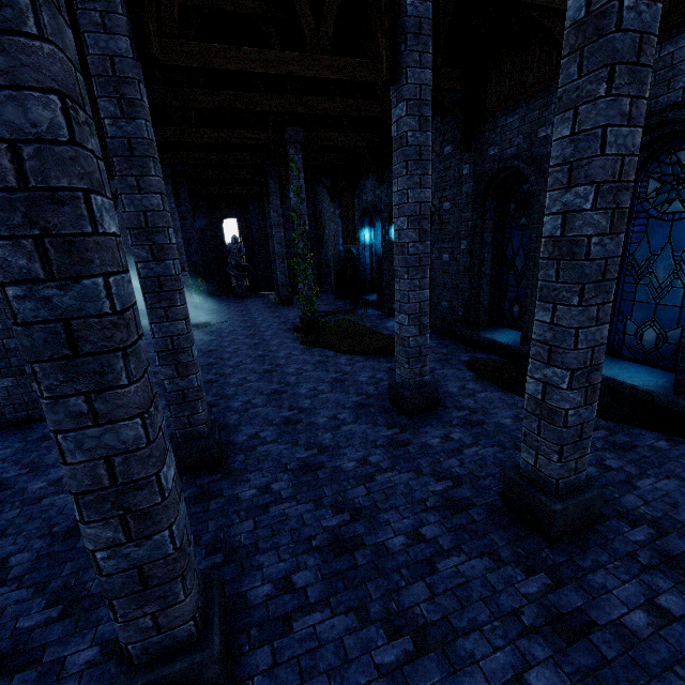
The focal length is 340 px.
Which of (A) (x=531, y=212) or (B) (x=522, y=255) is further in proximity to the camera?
(B) (x=522, y=255)

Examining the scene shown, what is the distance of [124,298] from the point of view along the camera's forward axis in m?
1.93

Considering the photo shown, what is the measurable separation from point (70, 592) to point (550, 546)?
503 centimetres

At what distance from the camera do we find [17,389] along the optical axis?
274 inches

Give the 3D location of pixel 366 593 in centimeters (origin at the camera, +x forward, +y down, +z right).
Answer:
(329, 241, 23)

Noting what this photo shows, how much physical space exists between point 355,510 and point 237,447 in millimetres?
2506

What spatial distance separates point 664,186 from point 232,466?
833 centimetres

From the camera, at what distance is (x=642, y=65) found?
262 cm

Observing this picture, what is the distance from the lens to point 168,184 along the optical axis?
16.0 metres

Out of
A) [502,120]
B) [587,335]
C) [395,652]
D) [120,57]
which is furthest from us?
[502,120]

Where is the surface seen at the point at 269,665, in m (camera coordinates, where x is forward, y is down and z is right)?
(2.78, 2.62, -0.60)

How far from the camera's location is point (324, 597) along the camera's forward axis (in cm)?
328

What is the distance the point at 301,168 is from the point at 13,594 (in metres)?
12.4

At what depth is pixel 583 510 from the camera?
145 inches

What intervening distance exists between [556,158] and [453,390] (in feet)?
17.0

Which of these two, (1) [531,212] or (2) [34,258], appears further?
(1) [531,212]

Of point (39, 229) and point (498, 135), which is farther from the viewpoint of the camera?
point (498, 135)

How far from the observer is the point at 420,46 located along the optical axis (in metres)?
4.95

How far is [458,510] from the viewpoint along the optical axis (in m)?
4.21

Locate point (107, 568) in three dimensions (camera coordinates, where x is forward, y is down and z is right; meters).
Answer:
(2.15, 1.42, -1.48)

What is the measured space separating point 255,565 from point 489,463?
342 centimetres

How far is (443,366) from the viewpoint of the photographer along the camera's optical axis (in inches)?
347

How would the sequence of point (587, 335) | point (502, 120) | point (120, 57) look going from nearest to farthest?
point (587, 335)
point (120, 57)
point (502, 120)
